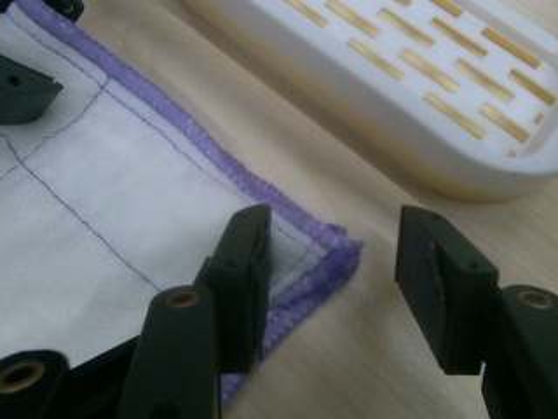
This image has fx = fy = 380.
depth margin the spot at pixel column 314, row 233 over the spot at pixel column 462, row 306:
0.032 m.
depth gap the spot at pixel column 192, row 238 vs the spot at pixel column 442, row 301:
0.025 m.
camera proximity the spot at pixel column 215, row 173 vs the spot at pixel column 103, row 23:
The spot at pixel column 215, row 173.
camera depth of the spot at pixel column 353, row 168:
0.126 m.
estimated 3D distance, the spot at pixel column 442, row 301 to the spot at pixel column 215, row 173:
0.063 m.
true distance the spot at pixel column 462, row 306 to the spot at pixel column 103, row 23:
0.153 m.
